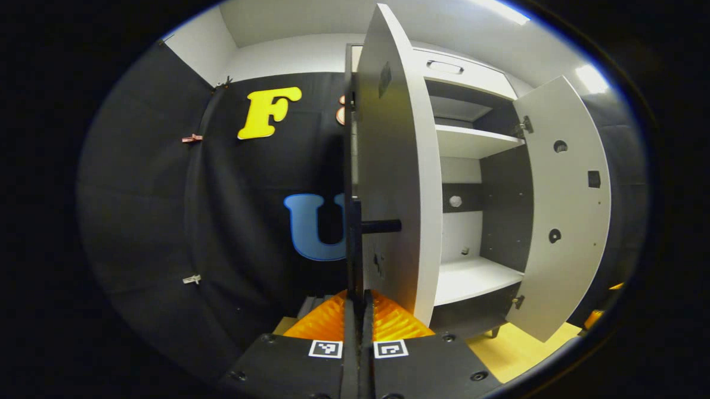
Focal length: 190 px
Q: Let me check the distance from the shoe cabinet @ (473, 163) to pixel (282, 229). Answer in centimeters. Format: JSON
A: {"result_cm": 27.2}
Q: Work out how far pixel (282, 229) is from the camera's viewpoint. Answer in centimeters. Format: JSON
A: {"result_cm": 22.9}
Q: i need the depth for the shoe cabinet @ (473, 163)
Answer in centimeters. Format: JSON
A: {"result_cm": 22.0}
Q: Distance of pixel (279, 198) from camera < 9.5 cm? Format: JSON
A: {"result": false}
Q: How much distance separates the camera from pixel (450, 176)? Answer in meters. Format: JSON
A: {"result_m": 0.222}
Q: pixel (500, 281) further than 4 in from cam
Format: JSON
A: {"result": true}
